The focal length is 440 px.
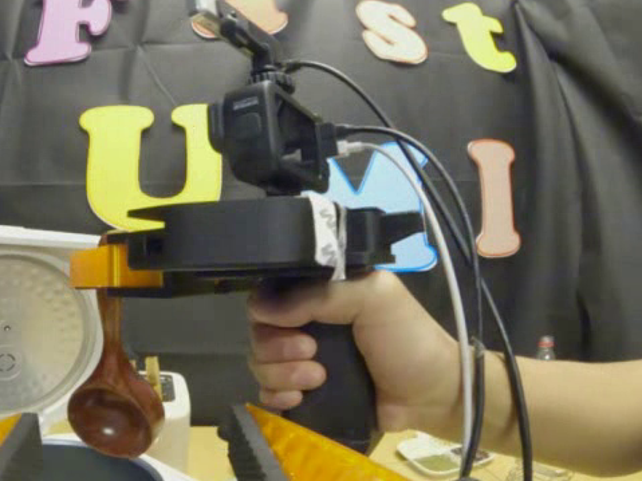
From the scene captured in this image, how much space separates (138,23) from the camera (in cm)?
93.5

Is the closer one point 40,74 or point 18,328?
point 18,328

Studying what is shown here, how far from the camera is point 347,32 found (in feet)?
3.542

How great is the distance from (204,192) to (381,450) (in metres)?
0.727

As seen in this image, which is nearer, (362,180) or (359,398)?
(359,398)

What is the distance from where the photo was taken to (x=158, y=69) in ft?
3.050

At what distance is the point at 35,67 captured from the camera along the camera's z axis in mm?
829

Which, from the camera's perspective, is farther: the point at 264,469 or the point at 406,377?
the point at 406,377

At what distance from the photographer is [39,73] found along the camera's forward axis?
0.831 metres

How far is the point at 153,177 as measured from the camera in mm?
888

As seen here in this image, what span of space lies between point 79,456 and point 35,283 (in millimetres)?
235

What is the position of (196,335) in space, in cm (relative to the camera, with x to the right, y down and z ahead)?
(-26.0, 23.6, 88.0)

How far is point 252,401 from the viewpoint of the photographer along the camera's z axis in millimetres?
909

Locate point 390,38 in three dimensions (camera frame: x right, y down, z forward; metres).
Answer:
(0.258, -0.629, 1.110)

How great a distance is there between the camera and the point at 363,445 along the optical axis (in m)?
0.208

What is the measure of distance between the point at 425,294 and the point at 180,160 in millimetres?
685

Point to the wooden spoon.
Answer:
(114, 398)

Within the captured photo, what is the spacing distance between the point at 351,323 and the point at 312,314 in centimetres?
2.6
